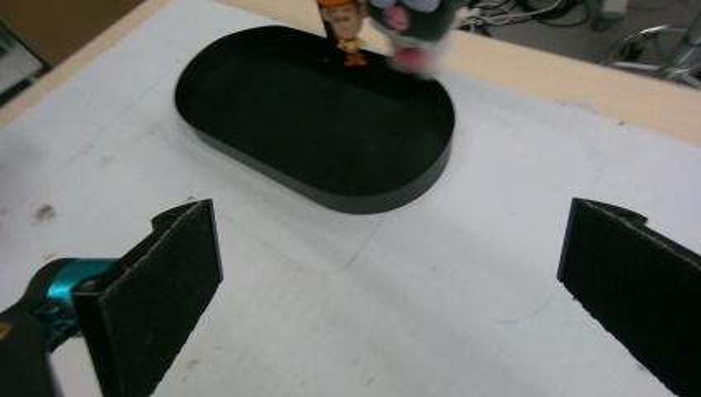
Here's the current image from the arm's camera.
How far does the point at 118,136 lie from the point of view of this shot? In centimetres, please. Around 39.5 centimetres.
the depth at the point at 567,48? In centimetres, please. Around 121.7 centimetres.
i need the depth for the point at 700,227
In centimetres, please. Around 24.7 centimetres.
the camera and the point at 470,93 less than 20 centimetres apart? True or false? False.
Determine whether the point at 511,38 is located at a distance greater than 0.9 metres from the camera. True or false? True.
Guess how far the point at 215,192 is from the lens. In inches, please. Around 13.0 inches.
